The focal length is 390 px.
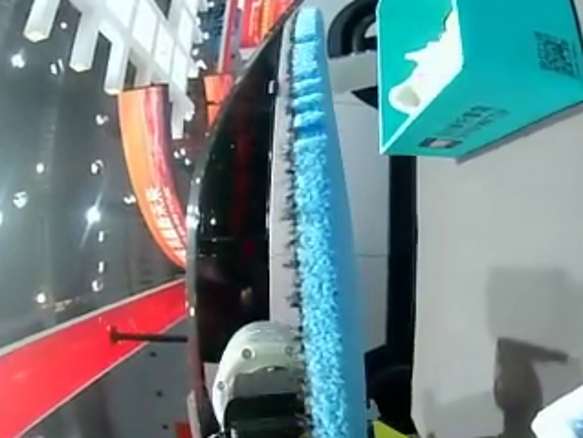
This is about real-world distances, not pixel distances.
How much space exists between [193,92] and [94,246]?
2.791m

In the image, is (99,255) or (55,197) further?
(99,255)

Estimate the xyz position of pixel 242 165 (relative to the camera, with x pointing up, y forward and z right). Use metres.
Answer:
(0.373, 2.681, -0.341)

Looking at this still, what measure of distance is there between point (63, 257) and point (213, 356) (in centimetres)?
326.5

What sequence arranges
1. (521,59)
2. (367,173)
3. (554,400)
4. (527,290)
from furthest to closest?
(367,173) > (527,290) > (554,400) > (521,59)

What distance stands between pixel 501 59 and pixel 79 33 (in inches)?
239.71

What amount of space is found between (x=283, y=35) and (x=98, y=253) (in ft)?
13.520

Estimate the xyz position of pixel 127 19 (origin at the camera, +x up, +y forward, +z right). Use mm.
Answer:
(3347, 5403, -2784)

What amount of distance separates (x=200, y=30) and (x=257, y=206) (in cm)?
487.1

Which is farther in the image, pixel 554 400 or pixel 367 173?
pixel 367 173

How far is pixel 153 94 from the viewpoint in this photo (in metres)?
5.576

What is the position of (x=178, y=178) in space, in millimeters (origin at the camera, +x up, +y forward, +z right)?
(640, 5685, -1700)

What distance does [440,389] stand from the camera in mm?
683

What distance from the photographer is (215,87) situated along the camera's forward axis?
594.3 centimetres

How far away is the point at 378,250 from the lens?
261.4cm

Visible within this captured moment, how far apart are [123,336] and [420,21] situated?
5754 mm

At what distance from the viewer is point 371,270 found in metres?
2.608

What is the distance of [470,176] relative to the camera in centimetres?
58.4

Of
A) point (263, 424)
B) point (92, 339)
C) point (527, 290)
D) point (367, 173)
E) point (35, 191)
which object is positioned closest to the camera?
point (263, 424)

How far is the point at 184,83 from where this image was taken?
19.645 feet

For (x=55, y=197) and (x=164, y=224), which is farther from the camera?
(x=164, y=224)

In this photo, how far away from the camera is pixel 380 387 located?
2400 millimetres

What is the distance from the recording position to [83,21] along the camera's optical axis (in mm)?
4631
